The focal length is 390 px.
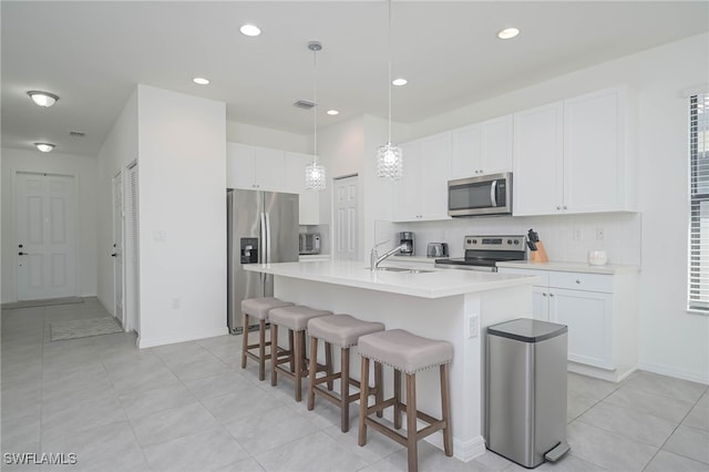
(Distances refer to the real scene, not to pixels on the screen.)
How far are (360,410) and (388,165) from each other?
1.68m

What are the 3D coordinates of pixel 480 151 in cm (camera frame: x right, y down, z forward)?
(139, -94, 433)

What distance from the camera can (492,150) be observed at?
4.20 m

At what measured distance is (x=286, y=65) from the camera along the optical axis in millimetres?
3654

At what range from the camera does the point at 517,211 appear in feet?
13.1

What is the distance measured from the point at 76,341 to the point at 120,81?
287 centimetres

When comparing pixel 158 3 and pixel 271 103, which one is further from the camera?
pixel 271 103

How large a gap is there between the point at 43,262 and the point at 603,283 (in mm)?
8705

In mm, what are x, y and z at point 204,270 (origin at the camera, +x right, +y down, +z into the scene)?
(-1722, 400, 4488)

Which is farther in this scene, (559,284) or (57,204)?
(57,204)

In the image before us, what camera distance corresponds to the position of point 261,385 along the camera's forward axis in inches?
121

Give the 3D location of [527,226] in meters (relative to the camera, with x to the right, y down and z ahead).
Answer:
(1.86, -0.10, 4.21)

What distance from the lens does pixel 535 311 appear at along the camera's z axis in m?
3.53

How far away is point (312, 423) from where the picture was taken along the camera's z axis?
7.96 ft

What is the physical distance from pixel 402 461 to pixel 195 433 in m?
1.23

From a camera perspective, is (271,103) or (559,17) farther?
(271,103)

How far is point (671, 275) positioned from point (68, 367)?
5.26 meters

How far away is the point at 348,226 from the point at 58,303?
17.6 feet

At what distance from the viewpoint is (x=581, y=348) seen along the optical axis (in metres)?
3.25

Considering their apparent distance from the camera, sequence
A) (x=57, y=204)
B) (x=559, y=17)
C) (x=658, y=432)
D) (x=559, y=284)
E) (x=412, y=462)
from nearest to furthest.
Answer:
(x=412, y=462), (x=658, y=432), (x=559, y=17), (x=559, y=284), (x=57, y=204)

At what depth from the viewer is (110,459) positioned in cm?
205

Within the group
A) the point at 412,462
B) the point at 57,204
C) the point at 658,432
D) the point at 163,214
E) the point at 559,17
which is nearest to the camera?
the point at 412,462

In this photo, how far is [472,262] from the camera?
4.10 m
